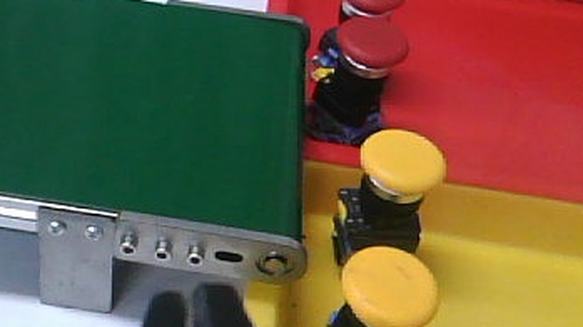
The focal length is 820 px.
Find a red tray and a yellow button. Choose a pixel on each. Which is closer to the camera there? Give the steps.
Red tray: at (563, 72), depth: about 54.6 cm
Yellow button: at (388, 289), depth: about 31.8 cm
Comparison: 31.8 < 54.6
Closer to the camera: yellow button
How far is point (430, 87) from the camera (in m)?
0.521
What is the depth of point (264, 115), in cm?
39.0
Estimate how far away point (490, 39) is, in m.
0.564
